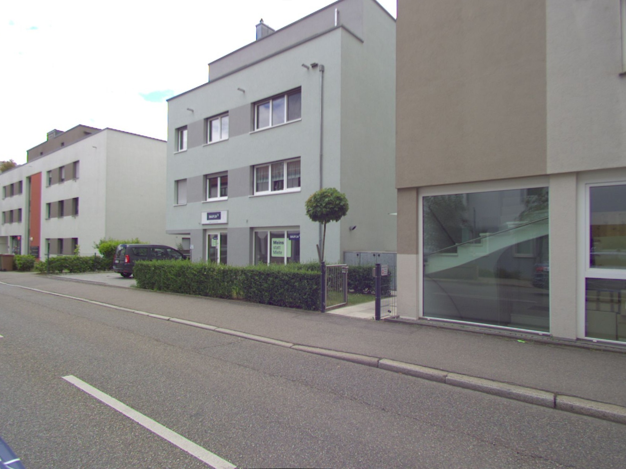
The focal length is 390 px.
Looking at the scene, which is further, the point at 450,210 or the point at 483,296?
the point at 450,210

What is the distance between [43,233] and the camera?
33.3m

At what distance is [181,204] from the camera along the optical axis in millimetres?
20445

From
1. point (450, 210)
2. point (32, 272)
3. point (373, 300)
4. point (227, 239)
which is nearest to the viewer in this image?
point (450, 210)

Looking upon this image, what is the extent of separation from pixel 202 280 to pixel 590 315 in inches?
354

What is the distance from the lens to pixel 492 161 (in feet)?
22.4

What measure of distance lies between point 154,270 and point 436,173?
31.5 ft

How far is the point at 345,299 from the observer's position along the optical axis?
35.8 feet

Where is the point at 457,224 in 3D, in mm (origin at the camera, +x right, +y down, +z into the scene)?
(3409, -238, 9465)

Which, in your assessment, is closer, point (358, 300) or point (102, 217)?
point (358, 300)

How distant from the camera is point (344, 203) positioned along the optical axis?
10.2 metres

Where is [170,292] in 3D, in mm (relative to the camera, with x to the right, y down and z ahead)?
(-4581, 1811, 12328)

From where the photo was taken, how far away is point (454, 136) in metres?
7.23

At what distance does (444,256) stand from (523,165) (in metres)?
2.08

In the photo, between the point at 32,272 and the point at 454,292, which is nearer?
the point at 454,292

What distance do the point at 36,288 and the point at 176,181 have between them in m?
8.29

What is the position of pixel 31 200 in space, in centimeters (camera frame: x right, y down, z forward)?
(-2800, -330, 3718)

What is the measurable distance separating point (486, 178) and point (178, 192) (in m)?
17.2

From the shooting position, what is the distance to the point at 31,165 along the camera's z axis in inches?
1422

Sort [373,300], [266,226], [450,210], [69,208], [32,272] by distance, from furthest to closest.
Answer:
[69,208] → [32,272] → [266,226] → [373,300] → [450,210]

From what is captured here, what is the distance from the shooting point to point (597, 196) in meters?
6.12

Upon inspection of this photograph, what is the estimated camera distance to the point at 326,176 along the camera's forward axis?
14409 mm

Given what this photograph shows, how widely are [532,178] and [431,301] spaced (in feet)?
9.68
